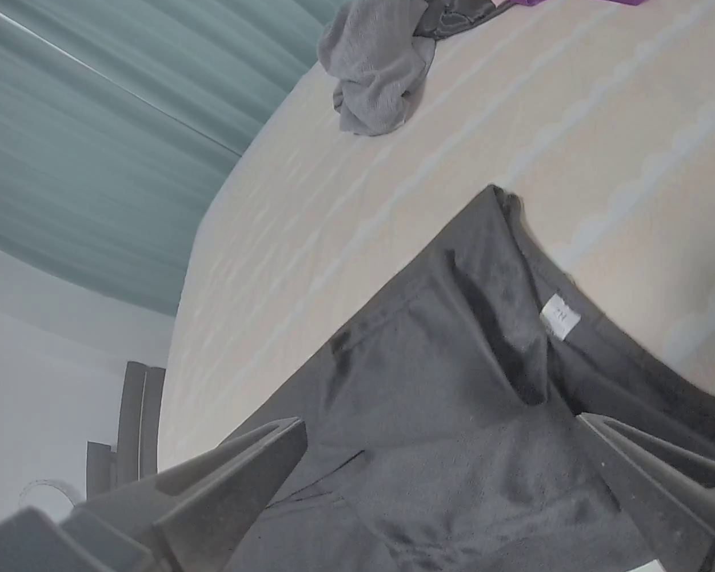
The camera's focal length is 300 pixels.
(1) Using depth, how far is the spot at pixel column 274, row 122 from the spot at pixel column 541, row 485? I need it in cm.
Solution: 123.7 centimetres
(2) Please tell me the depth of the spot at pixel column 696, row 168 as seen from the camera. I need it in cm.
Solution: 8.3 centimetres
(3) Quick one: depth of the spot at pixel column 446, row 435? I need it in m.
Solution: 0.156 metres
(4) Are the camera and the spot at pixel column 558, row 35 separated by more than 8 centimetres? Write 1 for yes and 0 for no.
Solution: 1
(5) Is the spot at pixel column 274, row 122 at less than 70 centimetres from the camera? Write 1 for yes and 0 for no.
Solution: 0
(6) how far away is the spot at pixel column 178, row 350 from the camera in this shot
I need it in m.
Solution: 0.892 metres
